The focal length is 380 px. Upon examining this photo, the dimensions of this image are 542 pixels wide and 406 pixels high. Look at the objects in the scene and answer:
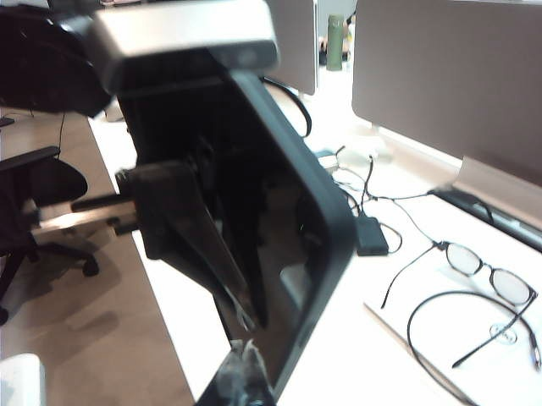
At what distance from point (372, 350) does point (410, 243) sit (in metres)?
0.239

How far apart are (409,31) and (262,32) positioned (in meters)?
0.818

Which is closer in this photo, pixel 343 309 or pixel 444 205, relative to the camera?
pixel 343 309

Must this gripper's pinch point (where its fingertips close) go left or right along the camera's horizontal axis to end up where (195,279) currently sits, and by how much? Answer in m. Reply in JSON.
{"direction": "left", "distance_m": 0.033}

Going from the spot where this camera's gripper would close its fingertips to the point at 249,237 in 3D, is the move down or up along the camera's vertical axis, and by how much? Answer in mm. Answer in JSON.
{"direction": "up", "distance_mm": 22}

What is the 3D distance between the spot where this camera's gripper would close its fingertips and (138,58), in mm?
111

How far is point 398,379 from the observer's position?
1.492 feet

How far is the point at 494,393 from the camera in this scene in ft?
1.382

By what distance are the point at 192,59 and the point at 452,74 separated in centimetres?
79.0

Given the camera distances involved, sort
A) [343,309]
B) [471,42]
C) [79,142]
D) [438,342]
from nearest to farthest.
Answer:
[438,342], [343,309], [471,42], [79,142]

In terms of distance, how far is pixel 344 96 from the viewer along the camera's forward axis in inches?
54.49

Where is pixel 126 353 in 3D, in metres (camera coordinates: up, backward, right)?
(-0.557, -1.423, -0.549)

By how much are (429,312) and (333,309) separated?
0.129 metres

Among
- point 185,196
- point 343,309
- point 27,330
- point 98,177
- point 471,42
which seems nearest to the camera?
point 185,196

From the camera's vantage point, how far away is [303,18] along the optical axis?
3.988 ft

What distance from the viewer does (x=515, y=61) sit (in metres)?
0.687

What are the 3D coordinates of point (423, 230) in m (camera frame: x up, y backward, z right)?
(-0.052, -0.695, 0.265)

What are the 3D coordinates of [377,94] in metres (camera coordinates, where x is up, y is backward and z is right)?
(0.286, -1.027, 0.270)

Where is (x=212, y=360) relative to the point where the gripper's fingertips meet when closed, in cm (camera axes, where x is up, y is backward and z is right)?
(-16.5, -39.5, -7.1)

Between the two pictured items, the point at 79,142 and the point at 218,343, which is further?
the point at 79,142

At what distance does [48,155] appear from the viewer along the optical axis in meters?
1.422

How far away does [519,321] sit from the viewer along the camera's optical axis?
0.497 meters

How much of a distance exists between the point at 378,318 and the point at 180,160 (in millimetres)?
415

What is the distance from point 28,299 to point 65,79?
5.997 ft

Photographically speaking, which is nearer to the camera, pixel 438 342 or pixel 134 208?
pixel 134 208

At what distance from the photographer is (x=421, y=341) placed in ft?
1.590

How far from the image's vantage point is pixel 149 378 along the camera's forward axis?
1325 millimetres
